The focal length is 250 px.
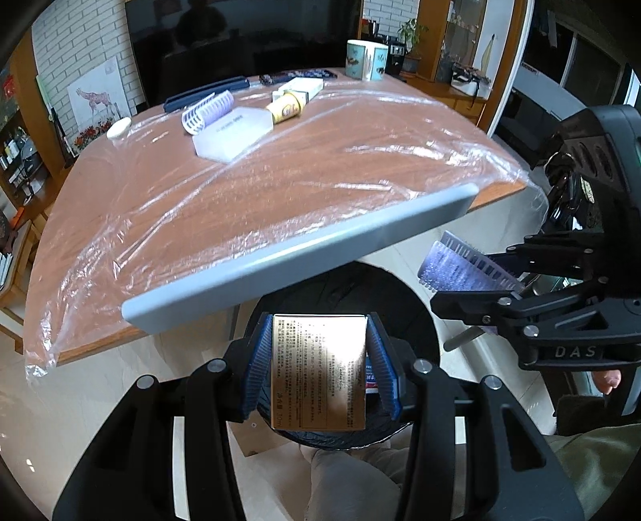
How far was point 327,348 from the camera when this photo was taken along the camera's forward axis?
0.353 feet

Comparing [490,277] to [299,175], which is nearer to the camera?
[490,277]

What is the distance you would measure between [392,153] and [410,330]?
0.738ft

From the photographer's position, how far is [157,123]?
0.950ft

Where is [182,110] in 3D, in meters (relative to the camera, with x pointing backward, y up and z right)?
(-0.306, 0.252, -0.226)

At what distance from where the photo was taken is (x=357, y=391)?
0.101 m

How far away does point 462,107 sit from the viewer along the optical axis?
1.533m

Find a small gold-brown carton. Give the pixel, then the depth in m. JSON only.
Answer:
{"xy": [319, 371], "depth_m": 0.104}

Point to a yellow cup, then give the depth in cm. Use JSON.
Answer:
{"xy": [286, 107], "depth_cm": 24.8}

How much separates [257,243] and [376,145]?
0.560 ft

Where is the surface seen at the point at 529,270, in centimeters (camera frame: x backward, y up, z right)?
(-11.8, -0.6, 14.0)

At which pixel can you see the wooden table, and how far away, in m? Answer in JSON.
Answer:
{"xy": [280, 172], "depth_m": 0.209}

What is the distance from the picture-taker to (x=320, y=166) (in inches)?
8.50

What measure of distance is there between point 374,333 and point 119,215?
24.7 centimetres

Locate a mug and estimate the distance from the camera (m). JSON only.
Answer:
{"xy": [366, 60], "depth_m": 0.346}

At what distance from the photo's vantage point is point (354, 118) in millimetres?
276

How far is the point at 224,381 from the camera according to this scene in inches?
2.75

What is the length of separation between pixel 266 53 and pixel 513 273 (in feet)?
4.658

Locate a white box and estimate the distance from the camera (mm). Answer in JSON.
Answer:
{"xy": [300, 86], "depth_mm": 306}

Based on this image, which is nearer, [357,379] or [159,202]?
[357,379]

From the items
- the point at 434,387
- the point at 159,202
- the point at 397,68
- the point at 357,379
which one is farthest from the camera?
the point at 397,68

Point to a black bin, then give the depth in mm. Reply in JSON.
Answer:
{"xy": [344, 293], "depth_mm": 361}

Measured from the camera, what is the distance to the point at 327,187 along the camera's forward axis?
7.88 inches
